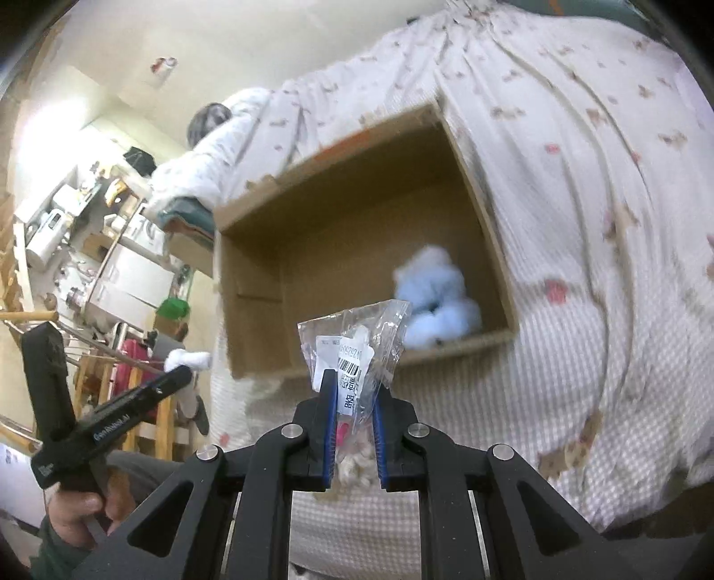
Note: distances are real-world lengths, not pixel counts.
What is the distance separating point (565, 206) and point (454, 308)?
0.18 metres

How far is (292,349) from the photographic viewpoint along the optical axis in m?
0.37

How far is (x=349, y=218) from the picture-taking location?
336 millimetres

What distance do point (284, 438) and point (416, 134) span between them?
0.787ft

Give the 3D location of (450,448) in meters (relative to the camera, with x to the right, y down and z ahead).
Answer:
(0.027, 0.040, 0.068)

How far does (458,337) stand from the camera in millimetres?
227

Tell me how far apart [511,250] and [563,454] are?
20.2 cm

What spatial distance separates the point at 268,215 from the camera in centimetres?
29.9

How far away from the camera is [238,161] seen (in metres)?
0.70

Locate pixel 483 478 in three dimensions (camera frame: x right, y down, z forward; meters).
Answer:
(0.036, 0.047, 0.060)

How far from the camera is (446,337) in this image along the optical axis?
0.738 feet

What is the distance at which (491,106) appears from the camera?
33.1 centimetres

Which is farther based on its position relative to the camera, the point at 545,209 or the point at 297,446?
the point at 545,209

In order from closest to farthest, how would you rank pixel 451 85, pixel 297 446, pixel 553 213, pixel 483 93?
pixel 297 446 → pixel 553 213 → pixel 483 93 → pixel 451 85

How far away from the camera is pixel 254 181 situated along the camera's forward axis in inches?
24.54

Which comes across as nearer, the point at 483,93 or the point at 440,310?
the point at 440,310

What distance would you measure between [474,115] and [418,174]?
0.24m

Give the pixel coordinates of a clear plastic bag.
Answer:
[357,343]
